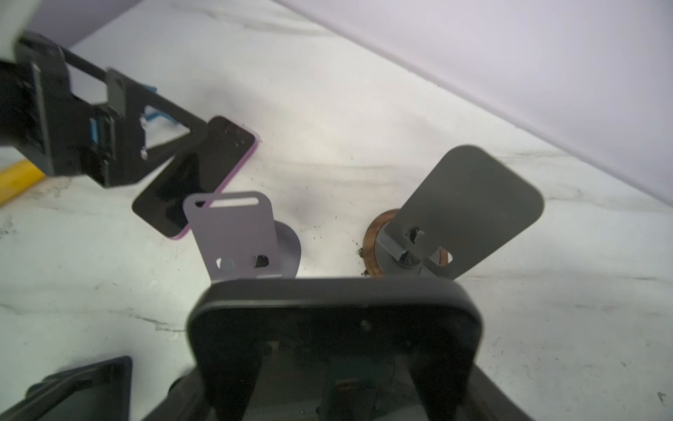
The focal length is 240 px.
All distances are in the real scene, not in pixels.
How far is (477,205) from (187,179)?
0.966 feet

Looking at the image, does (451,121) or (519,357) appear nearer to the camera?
(519,357)

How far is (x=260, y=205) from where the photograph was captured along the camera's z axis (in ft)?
0.544

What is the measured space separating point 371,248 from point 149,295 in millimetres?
231

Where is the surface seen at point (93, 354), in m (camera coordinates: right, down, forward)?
(-0.220, 0.128, 0.217)

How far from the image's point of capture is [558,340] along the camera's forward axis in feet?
0.791

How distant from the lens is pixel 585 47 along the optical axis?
0.874 feet

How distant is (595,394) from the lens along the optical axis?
0.740ft

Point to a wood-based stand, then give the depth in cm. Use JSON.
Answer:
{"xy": [466, 207], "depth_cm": 16.6}

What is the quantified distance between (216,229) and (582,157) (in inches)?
19.54

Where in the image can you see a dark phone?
(335, 320)

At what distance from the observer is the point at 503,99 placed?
0.354 metres

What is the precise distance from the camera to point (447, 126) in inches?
13.09

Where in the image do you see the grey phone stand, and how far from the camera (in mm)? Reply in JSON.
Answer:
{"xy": [232, 226], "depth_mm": 172}

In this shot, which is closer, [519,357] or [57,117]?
[57,117]

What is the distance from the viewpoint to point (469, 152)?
15.3cm

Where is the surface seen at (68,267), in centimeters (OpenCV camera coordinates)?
(-27.2, 6.0, 24.2)

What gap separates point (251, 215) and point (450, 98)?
33.6cm

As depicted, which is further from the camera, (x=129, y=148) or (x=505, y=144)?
(x=505, y=144)

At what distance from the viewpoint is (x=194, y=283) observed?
24.3 cm
